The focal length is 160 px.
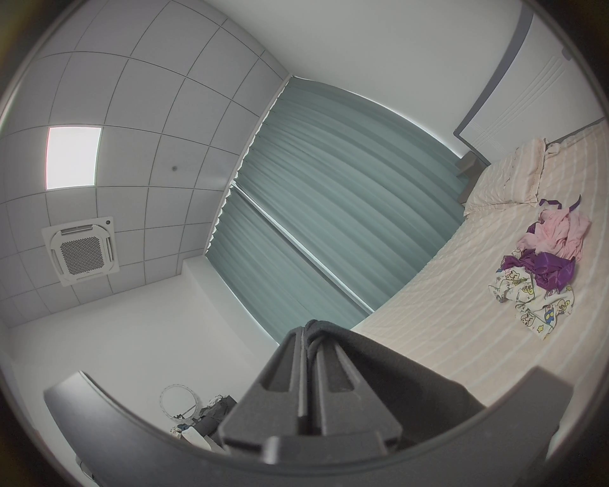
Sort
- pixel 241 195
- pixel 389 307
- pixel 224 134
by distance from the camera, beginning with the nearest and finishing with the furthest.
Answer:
pixel 389 307 < pixel 224 134 < pixel 241 195

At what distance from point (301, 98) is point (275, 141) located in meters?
0.660

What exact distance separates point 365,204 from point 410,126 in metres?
0.931

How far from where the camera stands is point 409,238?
1.424 metres

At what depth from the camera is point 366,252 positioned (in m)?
1.633

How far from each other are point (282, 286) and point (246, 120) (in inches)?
89.77

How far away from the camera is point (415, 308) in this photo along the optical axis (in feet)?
2.714

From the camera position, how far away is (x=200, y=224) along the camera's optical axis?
7.939 feet

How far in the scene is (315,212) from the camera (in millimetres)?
1817

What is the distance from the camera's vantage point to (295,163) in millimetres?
1834

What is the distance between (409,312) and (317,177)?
1.537 metres

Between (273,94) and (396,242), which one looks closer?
(396,242)

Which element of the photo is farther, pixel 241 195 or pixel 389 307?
pixel 241 195

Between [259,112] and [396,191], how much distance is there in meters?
2.006

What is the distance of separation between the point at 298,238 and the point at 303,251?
0.178 metres

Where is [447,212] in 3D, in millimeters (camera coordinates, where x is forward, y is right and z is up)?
(1225, 1342, 289)

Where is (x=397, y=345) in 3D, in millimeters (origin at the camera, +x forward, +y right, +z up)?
(701, 490, -528)

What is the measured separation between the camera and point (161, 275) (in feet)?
7.571

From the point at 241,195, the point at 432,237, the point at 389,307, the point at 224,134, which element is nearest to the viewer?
the point at 389,307

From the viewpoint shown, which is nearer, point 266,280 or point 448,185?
point 448,185

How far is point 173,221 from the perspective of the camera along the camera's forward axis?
6.412 ft

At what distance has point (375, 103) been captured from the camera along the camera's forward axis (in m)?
1.313

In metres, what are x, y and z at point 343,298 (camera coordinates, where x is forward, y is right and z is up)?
(1.822, 0.456, -0.638)
